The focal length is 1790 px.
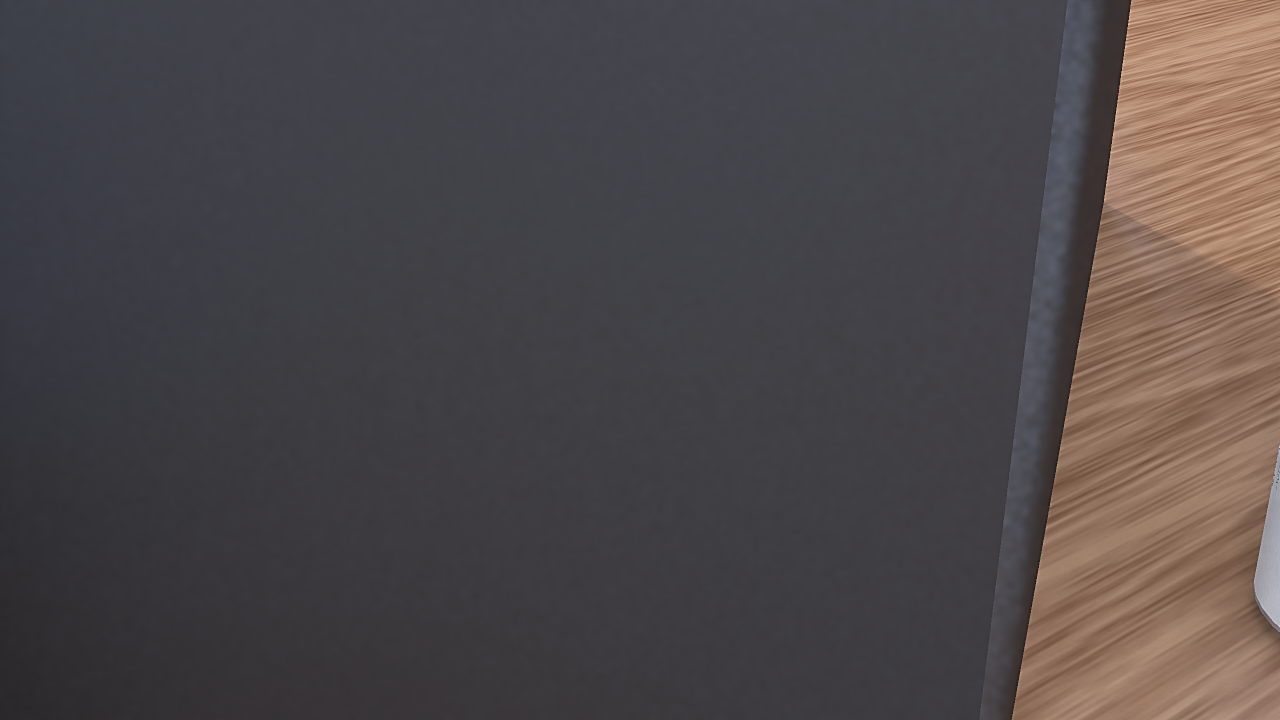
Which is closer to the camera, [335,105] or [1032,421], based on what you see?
[335,105]

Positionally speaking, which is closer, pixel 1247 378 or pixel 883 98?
pixel 883 98

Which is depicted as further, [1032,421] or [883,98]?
[1032,421]

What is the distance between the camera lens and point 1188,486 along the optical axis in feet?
1.218

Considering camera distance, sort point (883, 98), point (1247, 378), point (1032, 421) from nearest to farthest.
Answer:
point (883, 98) → point (1032, 421) → point (1247, 378)

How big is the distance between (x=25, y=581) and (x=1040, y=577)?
20.3cm

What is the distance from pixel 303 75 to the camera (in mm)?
156

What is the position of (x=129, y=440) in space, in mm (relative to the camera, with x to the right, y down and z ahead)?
(-50, 8, 177)

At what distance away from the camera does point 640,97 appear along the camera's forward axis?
14.8 centimetres

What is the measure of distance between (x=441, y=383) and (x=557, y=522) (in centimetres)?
1.7

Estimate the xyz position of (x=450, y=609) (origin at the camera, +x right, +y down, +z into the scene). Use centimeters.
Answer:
(-1.8, 2.4, 17.4)

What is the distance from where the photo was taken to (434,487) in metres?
0.169

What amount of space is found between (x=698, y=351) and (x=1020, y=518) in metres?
0.057

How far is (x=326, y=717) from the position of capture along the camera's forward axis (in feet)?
0.601

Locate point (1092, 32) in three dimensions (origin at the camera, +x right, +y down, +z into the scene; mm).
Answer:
(52, -38, 206)

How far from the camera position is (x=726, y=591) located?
164 millimetres

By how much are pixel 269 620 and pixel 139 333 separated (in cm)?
3.2

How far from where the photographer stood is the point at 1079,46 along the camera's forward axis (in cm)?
17.3

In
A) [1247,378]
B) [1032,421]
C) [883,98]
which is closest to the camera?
[883,98]

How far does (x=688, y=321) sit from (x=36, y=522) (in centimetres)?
7.5

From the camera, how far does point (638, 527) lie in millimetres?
164

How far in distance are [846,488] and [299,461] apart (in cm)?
5.3

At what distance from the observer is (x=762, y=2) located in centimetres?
14.2
